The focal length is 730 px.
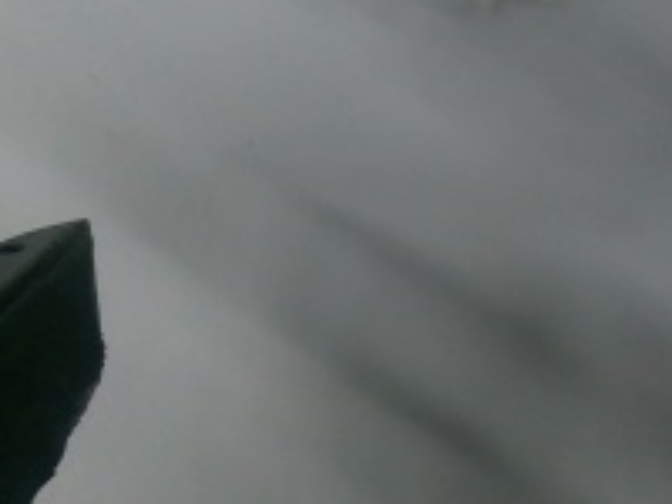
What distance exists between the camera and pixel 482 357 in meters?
0.131

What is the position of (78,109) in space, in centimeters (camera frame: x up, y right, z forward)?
(2.6, -4.8, 13.4)

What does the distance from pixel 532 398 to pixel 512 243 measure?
2.8cm

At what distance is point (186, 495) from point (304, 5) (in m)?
0.093

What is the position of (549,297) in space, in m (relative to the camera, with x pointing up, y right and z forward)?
(-0.008, 0.038, 0.129)

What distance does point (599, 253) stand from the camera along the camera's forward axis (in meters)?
0.128

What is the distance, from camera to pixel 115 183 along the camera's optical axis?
13.5 centimetres

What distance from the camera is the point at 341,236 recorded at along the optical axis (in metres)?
0.132

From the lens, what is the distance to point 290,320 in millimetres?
134

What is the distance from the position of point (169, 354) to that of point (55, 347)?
0.063 metres

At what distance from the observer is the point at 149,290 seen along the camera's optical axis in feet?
0.445

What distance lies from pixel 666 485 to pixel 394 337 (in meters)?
0.054

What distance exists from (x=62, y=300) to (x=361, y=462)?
76 mm

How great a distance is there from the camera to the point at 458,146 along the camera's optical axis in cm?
12.9

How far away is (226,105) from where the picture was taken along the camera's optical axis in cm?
13.2

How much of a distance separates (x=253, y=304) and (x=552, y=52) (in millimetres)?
69

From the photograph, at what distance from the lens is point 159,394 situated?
0.137 metres

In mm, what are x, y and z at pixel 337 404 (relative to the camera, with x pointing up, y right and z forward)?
(-28, 0, 134)
